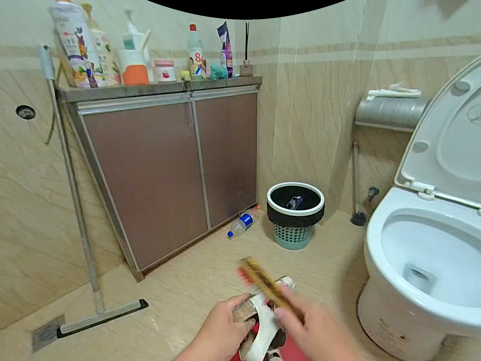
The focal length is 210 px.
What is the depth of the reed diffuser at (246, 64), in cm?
96.4
